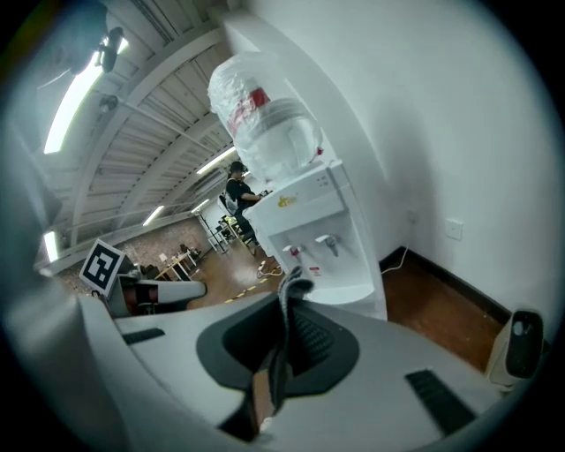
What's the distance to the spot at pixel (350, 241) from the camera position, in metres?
Approx. 0.315 metres.
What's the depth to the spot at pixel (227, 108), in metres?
Approx. 0.294 metres.
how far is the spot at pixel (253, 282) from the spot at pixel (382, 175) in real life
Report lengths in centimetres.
Approx. 178.1 centimetres.
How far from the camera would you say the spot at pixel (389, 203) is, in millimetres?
Approx. 710 millimetres.
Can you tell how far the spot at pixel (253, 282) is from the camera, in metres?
Approx. 1.678 metres.
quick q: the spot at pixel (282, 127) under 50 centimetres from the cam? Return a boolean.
True
